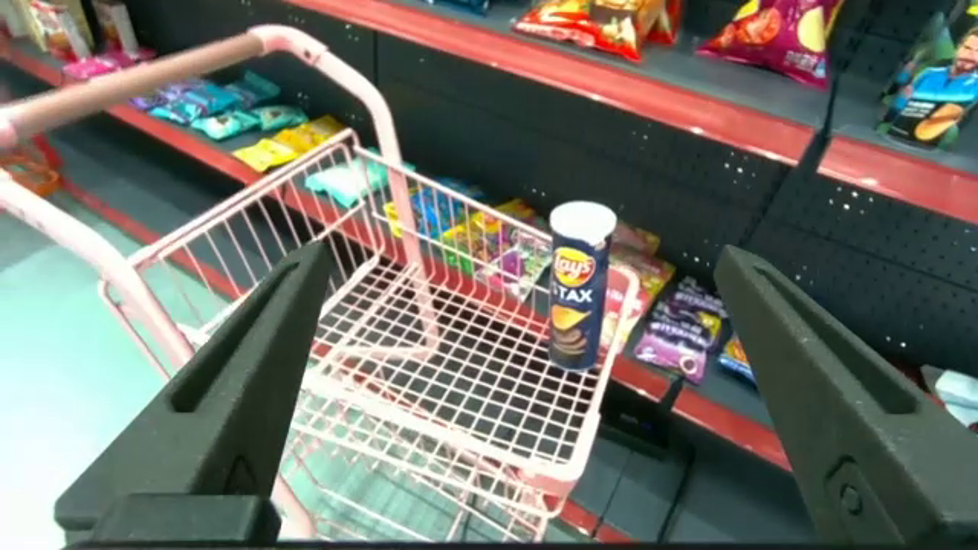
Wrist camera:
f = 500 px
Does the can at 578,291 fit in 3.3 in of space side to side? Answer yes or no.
yes

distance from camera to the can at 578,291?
I'd say 0.547 m.

